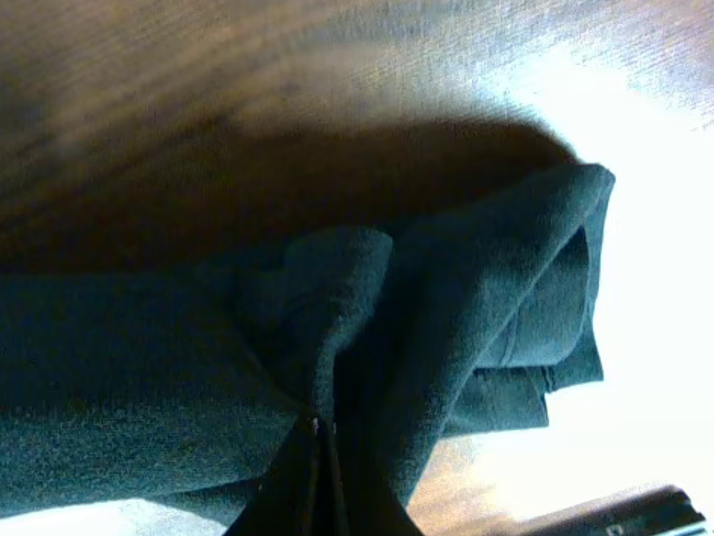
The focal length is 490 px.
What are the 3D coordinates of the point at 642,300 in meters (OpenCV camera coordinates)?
(0.130, 0.015, 0.233)

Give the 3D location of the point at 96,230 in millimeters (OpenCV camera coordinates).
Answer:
(-97, -14, 176)

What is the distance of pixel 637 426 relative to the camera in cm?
28.1

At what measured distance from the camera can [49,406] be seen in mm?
149

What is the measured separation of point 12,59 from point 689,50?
0.225 meters

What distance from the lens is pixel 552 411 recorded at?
0.867 feet

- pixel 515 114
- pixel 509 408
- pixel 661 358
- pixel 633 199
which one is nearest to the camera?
pixel 515 114

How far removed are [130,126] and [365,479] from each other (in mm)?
142

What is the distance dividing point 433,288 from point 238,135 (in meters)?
0.086

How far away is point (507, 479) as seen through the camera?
0.291m

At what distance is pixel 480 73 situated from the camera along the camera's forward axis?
0.555 ft

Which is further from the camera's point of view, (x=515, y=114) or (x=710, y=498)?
(x=710, y=498)

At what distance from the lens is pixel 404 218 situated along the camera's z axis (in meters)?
0.193

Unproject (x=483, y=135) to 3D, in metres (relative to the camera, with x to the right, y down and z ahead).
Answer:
(0.045, -0.048, 0.181)

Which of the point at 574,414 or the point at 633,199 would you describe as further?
the point at 574,414

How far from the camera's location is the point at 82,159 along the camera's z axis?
0.162m

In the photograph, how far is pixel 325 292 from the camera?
0.165 meters

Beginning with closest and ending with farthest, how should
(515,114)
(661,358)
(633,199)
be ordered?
(515,114), (633,199), (661,358)

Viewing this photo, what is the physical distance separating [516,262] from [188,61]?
4.97 inches

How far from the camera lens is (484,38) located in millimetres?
164

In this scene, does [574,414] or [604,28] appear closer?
[604,28]

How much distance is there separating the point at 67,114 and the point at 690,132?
224 millimetres

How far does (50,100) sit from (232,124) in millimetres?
59
